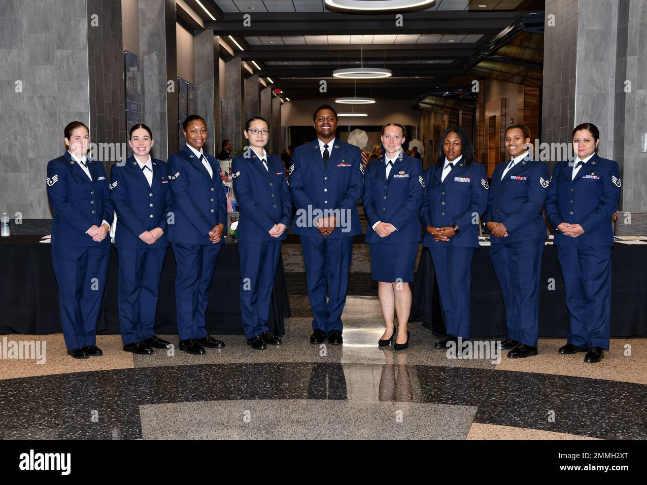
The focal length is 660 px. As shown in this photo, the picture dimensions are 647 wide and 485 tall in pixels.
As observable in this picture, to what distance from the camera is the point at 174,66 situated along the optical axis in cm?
1186

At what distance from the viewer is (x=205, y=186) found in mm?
4891

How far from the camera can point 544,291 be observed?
5.31 m

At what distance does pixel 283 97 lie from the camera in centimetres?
3133

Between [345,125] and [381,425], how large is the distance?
32.7 metres

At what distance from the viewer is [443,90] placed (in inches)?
833

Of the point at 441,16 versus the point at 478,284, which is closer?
the point at 478,284

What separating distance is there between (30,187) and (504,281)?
5.24 meters

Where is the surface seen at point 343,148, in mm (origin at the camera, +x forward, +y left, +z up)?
(5090, -155, 721)

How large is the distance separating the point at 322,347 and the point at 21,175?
4.32 metres

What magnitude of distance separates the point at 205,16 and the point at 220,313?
1082 centimetres

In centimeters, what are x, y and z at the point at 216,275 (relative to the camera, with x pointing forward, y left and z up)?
(538, 86, -26)

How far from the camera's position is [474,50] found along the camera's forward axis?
60.4ft

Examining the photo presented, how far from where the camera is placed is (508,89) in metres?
17.8

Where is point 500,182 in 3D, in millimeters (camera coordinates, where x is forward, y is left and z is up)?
(4953, -1317, 444)

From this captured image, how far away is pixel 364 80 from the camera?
25.5 metres

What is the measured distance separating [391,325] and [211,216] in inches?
62.9

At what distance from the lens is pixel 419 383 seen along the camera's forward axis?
4.18 meters

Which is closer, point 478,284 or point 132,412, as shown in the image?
point 132,412

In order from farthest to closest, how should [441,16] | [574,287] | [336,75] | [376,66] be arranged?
[376,66], [336,75], [441,16], [574,287]

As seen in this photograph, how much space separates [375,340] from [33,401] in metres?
2.56

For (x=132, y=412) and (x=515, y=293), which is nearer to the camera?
(x=132, y=412)
